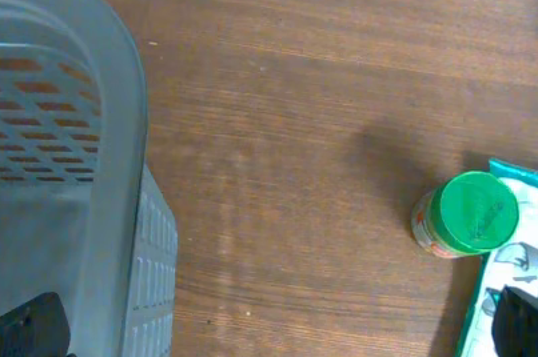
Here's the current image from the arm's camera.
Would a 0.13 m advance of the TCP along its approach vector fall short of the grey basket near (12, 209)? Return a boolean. true
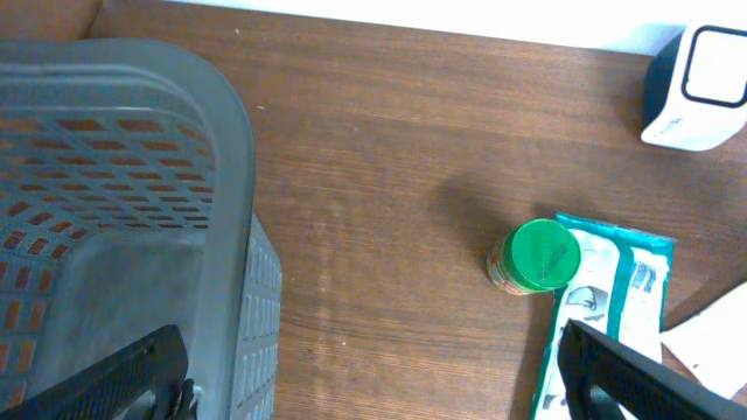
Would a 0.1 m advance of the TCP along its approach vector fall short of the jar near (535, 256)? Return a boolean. true
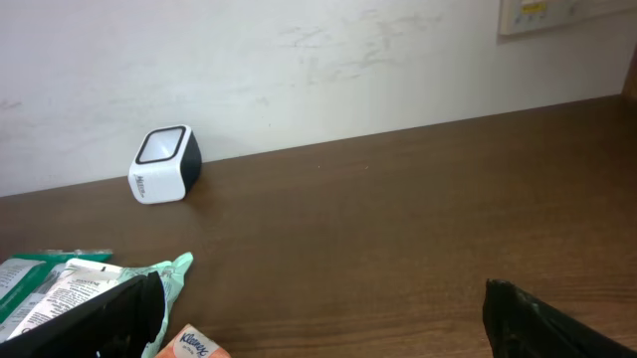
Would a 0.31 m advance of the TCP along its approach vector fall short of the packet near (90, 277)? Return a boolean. false
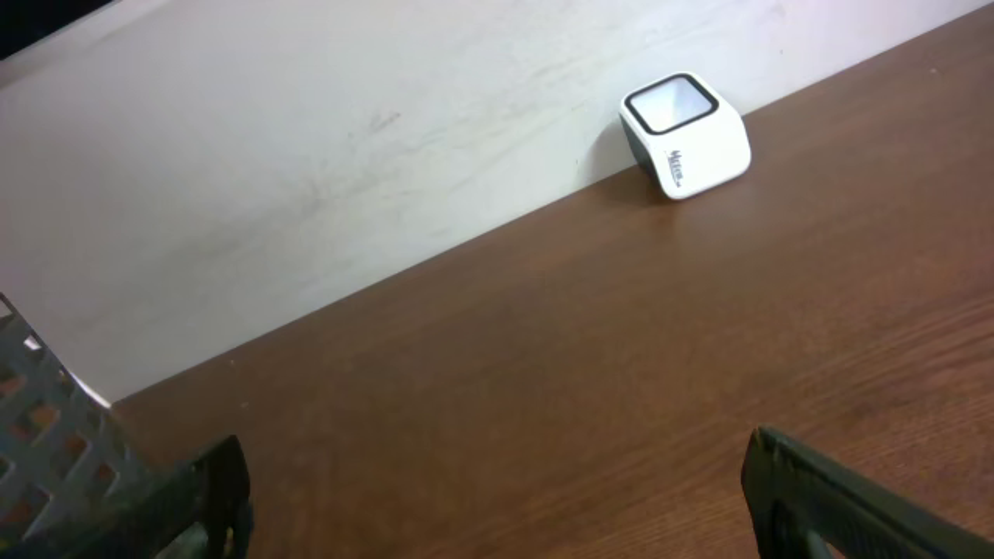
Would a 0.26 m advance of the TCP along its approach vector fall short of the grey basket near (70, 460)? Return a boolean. false
